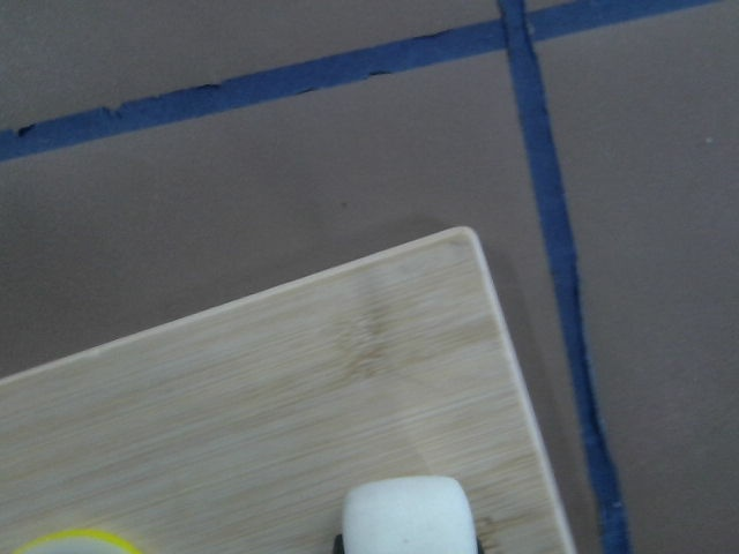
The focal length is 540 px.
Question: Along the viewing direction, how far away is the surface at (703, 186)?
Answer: About 0.177 meters from the camera.

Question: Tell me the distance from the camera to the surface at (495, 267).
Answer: Its depth is about 0.176 meters.

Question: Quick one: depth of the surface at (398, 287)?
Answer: Roughly 0.162 meters.

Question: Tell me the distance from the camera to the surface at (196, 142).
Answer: That's 0.177 meters.

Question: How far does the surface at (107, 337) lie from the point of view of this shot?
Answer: Roughly 0.177 meters from the viewpoint.

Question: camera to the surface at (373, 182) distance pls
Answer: The depth is 0.177 meters.

